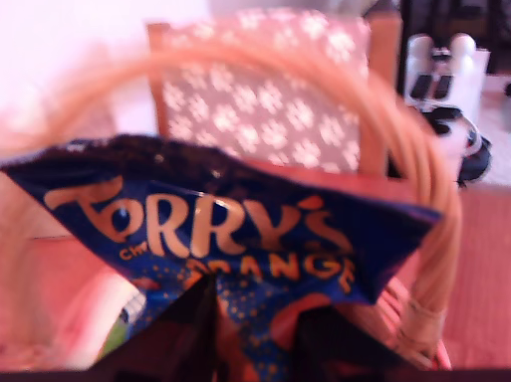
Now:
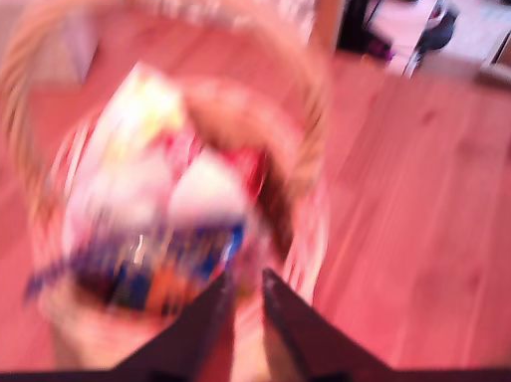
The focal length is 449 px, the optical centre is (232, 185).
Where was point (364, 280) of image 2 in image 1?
out of view
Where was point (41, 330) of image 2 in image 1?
out of view
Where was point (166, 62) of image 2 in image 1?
hidden
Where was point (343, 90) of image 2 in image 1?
hidden
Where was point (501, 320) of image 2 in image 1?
out of view
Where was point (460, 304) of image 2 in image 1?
out of view
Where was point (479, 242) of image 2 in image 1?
out of view
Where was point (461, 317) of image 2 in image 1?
out of view
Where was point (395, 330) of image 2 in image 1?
out of view
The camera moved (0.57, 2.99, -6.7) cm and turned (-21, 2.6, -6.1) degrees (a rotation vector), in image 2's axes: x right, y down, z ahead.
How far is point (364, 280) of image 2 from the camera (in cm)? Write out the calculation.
Match in image 1: out of view, so can't triangulate
Depth by eye ≈ 34.8 cm
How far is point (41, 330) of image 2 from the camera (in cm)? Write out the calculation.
Match in image 1: out of view, so can't triangulate
Depth by eye ≈ 33.6 cm
